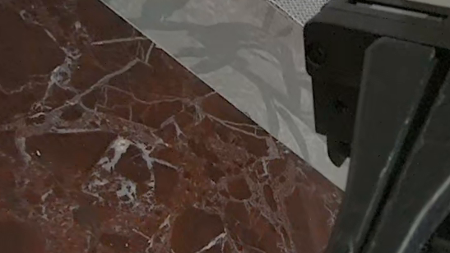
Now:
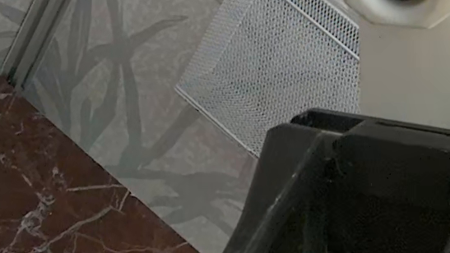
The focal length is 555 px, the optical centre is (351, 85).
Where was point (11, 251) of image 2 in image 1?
[45, 105]
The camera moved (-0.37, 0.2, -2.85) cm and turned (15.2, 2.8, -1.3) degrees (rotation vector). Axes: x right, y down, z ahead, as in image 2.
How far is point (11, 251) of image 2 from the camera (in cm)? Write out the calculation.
In image 1: (45, 105)
Lens distortion: small, but non-square pixels can throw off triangulation
Estimated depth ≈ 60.0 cm
